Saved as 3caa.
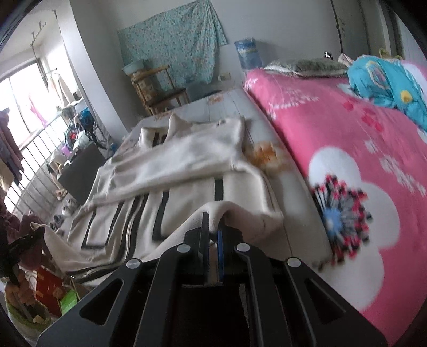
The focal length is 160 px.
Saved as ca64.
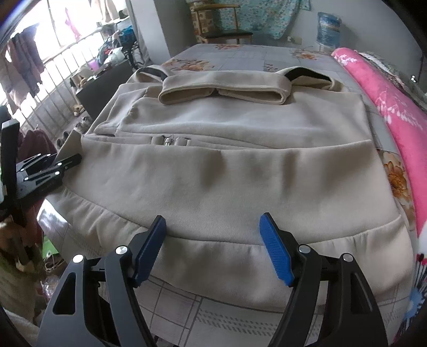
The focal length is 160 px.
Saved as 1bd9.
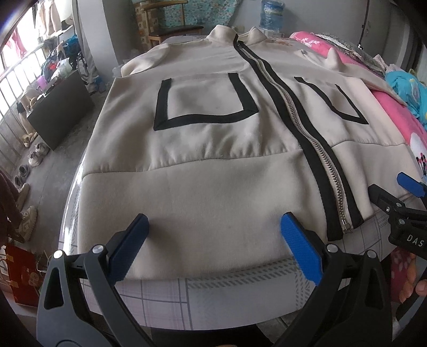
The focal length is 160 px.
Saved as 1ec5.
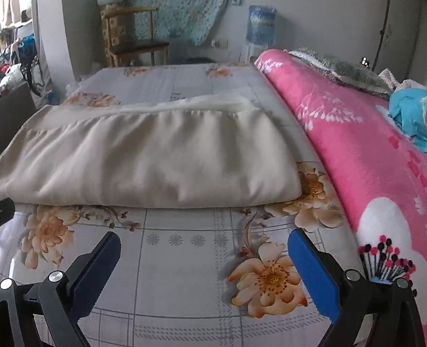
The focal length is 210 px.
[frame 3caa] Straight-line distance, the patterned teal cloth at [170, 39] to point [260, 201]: 2.164 m.
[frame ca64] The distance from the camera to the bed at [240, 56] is 0.369 m.
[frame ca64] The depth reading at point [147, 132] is 0.188 m.
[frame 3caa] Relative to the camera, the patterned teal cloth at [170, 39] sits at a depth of 1.438 m.
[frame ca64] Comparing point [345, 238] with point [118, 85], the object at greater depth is point [118, 85].
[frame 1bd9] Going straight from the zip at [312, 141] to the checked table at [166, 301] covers 0.187 m.
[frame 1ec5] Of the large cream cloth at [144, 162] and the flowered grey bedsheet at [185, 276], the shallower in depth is the flowered grey bedsheet.
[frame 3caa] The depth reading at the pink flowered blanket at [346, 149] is 0.213 m.
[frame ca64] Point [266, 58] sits 0.349 m from the camera.
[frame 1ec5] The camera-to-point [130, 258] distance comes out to 0.194 m.
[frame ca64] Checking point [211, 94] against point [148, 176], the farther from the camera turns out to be point [211, 94].
